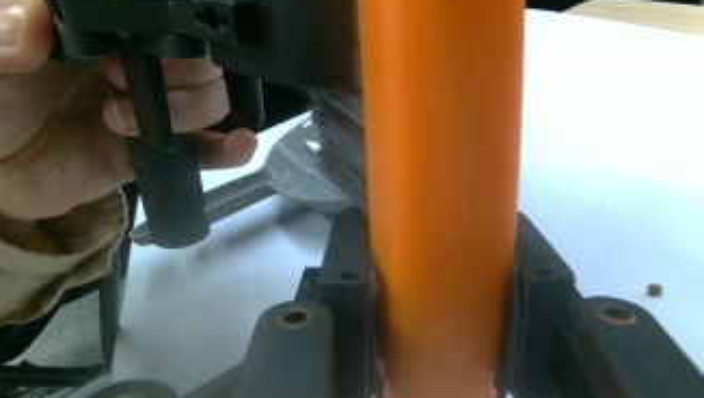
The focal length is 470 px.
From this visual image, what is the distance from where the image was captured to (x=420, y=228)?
0.073m

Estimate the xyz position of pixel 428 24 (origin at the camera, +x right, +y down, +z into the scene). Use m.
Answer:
(0.010, -0.024, 0.064)

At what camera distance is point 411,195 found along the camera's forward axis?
0.072m

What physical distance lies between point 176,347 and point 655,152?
313mm

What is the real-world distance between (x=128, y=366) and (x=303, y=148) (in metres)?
0.210

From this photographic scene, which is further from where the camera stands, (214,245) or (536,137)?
(214,245)

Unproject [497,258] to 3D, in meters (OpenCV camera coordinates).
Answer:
(0.024, 0.010, 0.075)

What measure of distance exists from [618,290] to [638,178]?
0.293 feet

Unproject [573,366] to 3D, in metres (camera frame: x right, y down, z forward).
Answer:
(0.033, 0.025, 0.066)

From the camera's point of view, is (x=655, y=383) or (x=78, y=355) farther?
(x=78, y=355)

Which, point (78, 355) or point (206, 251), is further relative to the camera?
point (78, 355)

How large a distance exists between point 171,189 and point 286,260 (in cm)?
12.8

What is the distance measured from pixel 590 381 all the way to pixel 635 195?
0.229 meters

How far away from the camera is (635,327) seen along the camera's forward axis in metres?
0.062

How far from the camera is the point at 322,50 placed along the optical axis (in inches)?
3.52

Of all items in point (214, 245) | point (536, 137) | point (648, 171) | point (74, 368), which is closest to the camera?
point (648, 171)

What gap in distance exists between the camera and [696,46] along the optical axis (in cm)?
35.7

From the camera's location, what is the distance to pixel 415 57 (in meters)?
0.065

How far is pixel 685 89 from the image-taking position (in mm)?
314

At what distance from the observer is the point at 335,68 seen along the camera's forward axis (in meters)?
0.093

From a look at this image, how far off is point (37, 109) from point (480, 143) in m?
0.162

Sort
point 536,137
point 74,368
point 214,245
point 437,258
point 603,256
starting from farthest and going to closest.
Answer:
point 74,368
point 214,245
point 536,137
point 603,256
point 437,258

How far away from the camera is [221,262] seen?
34.1 centimetres
